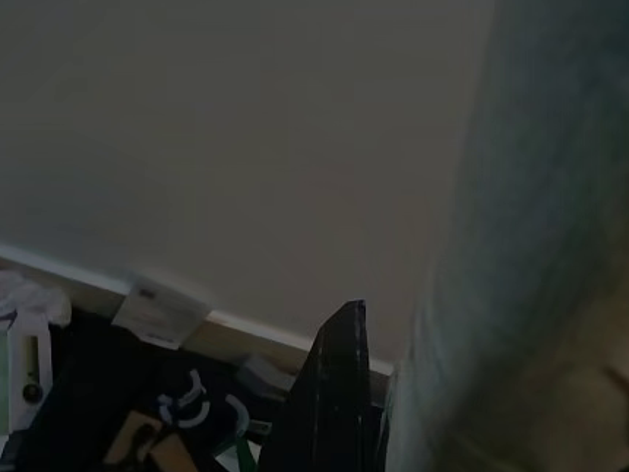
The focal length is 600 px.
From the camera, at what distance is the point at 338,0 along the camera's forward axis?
375 mm

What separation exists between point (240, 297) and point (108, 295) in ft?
0.455

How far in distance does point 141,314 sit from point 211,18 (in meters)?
0.363

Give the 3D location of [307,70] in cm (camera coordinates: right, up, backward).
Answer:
(-0.6, 11.3, -41.5)

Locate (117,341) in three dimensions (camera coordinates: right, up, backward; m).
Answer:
(-0.215, -0.115, -0.655)

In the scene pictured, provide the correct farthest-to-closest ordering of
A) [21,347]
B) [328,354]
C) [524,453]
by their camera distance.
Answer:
[21,347] > [328,354] > [524,453]

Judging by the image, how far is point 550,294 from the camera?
0.051m

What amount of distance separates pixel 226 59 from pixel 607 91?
38.7 cm

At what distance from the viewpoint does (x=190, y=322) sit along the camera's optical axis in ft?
2.163

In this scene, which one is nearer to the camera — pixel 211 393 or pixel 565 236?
pixel 565 236

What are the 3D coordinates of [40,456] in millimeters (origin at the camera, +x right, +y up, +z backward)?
(-256, -206, -558)

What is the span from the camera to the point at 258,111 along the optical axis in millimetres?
445

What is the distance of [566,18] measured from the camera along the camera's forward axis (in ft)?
0.209

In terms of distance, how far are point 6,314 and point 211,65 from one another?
14.05 inches

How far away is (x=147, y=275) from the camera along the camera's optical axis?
61.8cm

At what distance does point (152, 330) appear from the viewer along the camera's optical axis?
0.672 meters

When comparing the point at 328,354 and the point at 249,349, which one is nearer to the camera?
the point at 328,354

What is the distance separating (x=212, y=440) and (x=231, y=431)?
0.87 inches

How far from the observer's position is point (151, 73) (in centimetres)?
43.4

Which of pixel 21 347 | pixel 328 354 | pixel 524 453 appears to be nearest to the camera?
pixel 524 453

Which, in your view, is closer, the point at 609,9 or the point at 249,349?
the point at 609,9

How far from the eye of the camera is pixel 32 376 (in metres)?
0.599

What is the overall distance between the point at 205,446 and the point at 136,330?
149 mm
